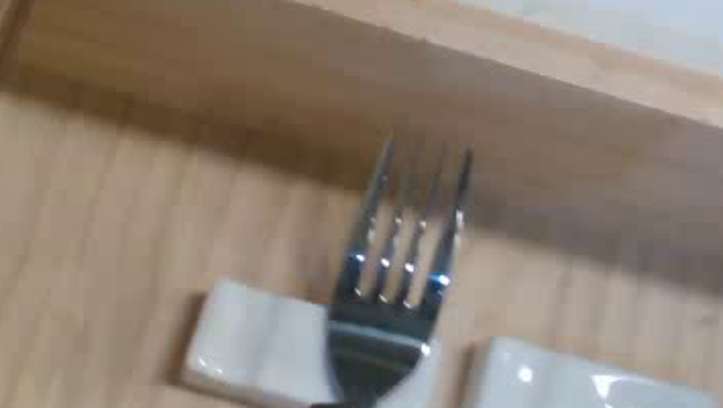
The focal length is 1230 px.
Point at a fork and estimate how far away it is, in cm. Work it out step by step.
Position in the image: (377, 325)
Edges: (338, 277), (440, 308)
Span in the image = sqrt((440 - 338)^2 + (308 - 277)^2) = 107 px
Actual span: about 3.3 cm
Distance = focal length * actual span / span in the image = 1230 * 3.3 / 107 = 37.9 cm
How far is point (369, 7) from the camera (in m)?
0.352
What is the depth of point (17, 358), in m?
0.382
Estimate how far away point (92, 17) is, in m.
0.381
